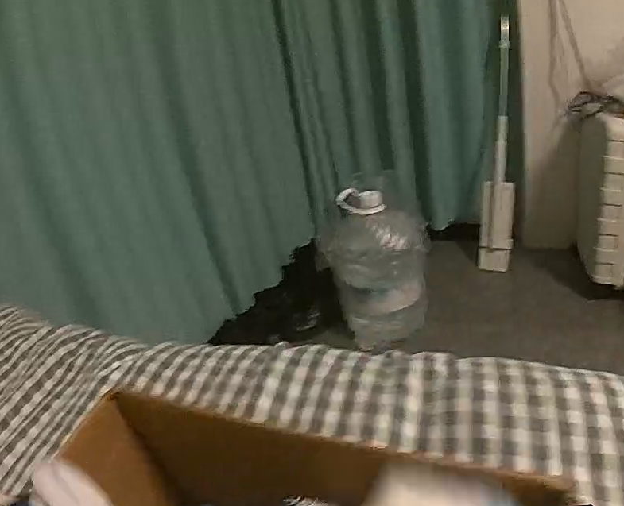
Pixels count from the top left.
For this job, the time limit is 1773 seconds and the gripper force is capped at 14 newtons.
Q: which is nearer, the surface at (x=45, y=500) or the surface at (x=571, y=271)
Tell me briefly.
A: The closer one is the surface at (x=45, y=500).
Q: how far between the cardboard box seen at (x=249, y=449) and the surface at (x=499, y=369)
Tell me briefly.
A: About 7.8 inches apart.
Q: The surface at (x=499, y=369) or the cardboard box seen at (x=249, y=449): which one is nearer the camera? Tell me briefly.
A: The cardboard box seen at (x=249, y=449) is closer.
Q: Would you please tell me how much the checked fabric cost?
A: I'm sorry, but the photo can't show what the checked fabric cost.
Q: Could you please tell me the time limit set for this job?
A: The time limit for this job is 1773 seconds.
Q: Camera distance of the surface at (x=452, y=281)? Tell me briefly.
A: 70.1 inches from the camera.
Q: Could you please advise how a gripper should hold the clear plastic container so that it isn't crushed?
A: Gently, with a light grip
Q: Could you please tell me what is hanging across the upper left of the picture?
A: A green curtain
